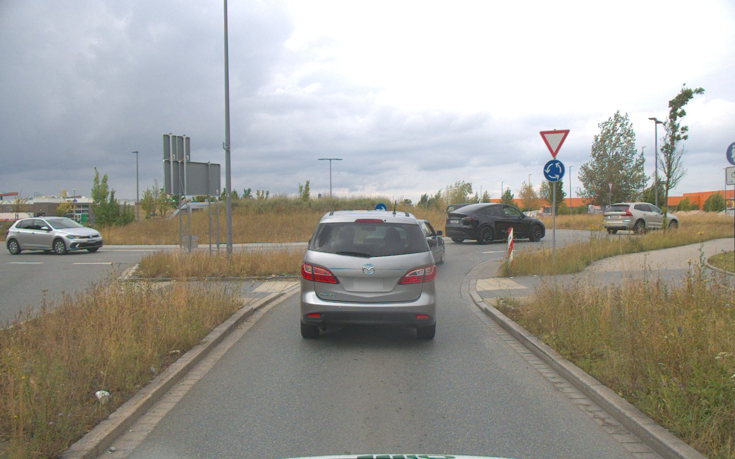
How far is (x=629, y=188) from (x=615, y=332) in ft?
208

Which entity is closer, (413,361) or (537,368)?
(537,368)

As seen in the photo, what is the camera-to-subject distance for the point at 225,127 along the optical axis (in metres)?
16.0

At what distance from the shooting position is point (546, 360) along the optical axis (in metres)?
6.79

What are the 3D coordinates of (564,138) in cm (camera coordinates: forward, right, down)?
(1692, 522, -229)

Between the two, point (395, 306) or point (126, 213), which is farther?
point (126, 213)

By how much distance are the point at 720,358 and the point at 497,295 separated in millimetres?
6654

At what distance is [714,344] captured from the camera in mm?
4597

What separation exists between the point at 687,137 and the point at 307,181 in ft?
66.4

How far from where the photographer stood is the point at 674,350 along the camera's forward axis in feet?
16.1

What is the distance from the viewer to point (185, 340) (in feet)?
22.3

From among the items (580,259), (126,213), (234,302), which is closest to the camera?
(234,302)

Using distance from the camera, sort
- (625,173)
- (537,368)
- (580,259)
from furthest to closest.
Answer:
1. (625,173)
2. (580,259)
3. (537,368)

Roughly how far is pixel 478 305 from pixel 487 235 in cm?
1446

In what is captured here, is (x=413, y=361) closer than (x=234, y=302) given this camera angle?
Yes

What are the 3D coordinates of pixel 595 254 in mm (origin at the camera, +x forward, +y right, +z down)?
(18425, 6632, 816)

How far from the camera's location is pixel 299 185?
3717 centimetres

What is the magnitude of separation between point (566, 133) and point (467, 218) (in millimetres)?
8166

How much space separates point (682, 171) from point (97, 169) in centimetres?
5958

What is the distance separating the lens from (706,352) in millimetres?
4880

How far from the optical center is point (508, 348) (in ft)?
24.3

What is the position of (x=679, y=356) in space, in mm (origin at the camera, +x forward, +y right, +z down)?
(5151, 2552, 1038)

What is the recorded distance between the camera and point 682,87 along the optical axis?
24.9 metres
